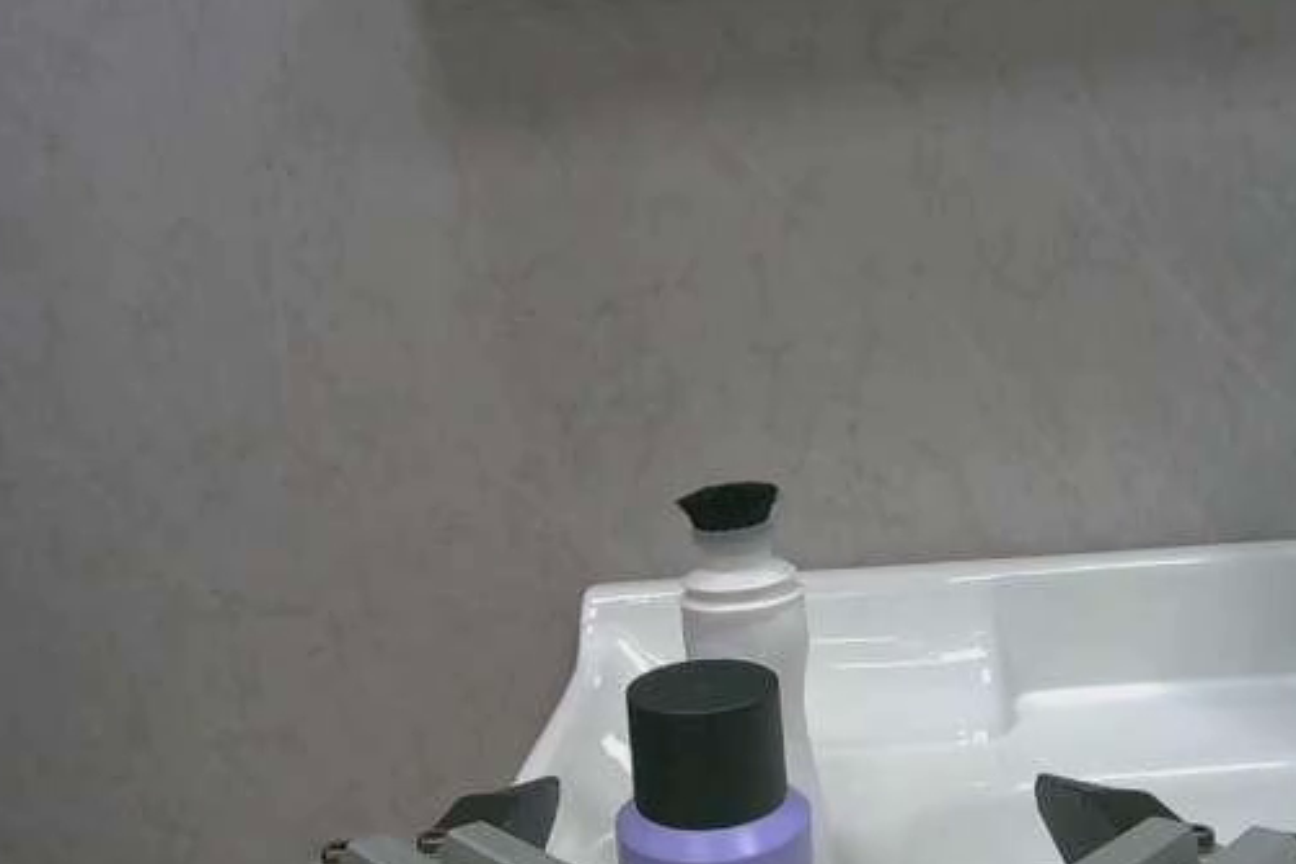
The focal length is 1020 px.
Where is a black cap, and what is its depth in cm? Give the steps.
Pixel: (704, 717)
Edge pixels: (633, 749), (783, 738)
Size in pixels = √((783 - 633)² + (749 - 738)²) = 150 px
True size ≈ 3.3 cm
Distance from the camera = focal length × true size / size in pixels = 1020 × 3.3 / 150 = 22.4 cm
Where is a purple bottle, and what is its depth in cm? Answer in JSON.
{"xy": [717, 818], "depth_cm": 21.6}
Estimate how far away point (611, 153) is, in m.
0.506
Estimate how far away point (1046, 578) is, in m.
0.527
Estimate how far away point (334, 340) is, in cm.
52.7
